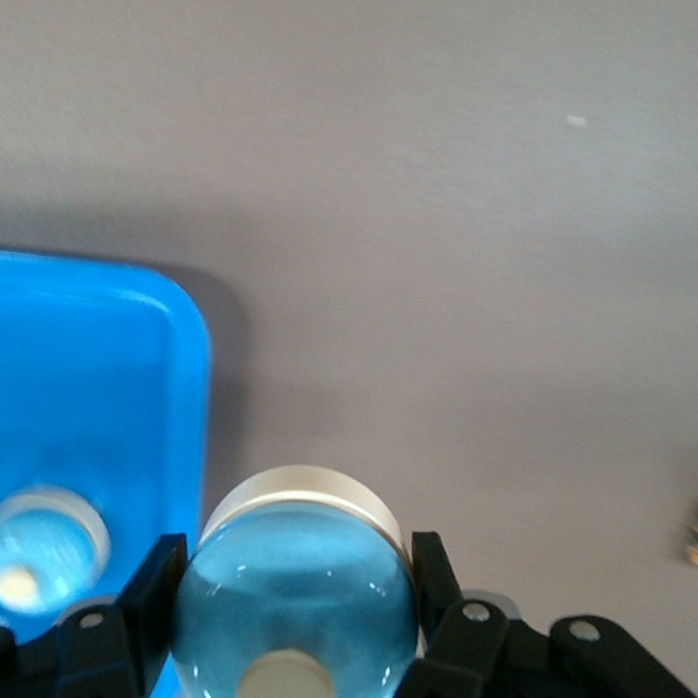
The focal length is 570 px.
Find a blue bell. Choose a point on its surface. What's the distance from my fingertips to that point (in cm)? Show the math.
Where the fingertips would meet: pixel (297, 556), depth ≈ 16.4 cm
Blue bell: pixel (297, 582), depth ≈ 12.3 cm
Forward = object depth - fingertip depth = 12.3 - 16.4 = -4.1 cm
Right of the fingertips ≈ 0.3 cm
Down from the fingertips ≈ -0.9 cm
Distance = sqrt(forward^2 + right^2 + down^2) = sqrt((-4.1)^2 + 0.3^2 + (-0.9)^2) = 4.2 cm
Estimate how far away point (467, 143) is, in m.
0.27
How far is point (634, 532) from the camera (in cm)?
33.1
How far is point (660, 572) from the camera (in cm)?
33.9
